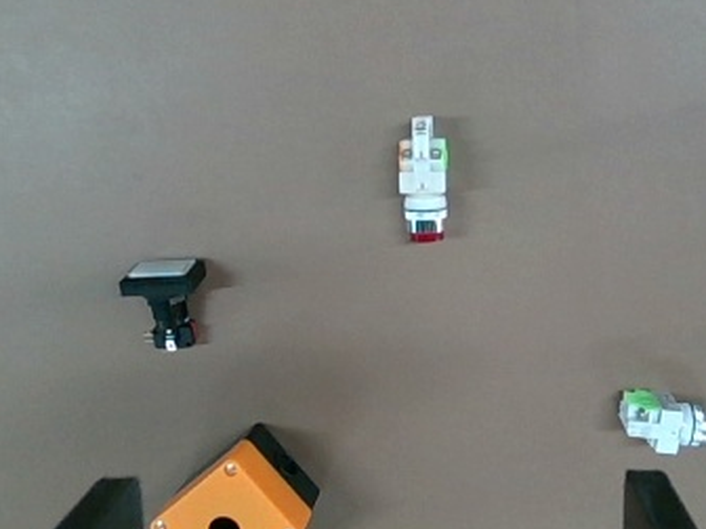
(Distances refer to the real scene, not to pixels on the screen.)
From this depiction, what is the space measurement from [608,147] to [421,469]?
0.862 ft

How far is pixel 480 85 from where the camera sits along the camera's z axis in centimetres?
53.3

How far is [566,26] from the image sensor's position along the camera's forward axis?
516 millimetres

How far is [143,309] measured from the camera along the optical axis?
60.6 centimetres

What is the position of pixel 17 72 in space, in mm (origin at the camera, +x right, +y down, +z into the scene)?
(-234, -136, 585)

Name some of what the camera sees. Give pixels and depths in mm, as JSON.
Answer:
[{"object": "orange box", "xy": [232, 511], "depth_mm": 556}]

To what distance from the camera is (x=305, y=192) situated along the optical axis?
1.865 ft

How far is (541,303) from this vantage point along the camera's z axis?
1.825 ft

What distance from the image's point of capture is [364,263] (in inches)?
22.51

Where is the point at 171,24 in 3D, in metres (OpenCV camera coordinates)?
(-0.124, -0.165, 0.560)

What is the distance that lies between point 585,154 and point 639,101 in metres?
0.050

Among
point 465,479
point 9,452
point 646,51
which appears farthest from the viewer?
point 9,452

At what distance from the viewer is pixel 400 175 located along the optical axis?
52.6 cm

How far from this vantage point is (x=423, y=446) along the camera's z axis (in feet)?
1.940

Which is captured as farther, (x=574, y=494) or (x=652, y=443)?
(x=574, y=494)

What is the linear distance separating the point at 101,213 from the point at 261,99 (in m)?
0.142

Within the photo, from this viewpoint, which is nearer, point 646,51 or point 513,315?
point 646,51

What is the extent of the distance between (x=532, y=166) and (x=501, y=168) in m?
0.021
